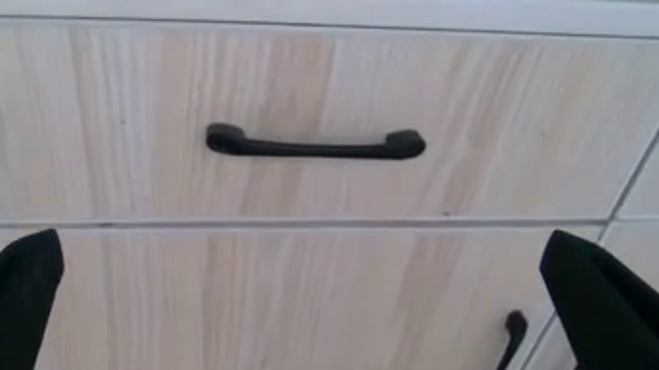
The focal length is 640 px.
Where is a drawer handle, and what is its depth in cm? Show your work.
Position in the image: (316, 145)
Endpoints: (205, 138), (424, 147)
Span in pixels = sqrt((424 - 205)**2 + (147 - 138)**2) = 219 px
Real span ~ 13.3 cm
Distance = focal length * real span / span in pixels = 640 * 13.3 / 219 = 38.9 cm
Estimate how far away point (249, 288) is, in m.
0.47
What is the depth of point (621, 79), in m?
0.38
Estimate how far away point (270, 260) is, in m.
0.45
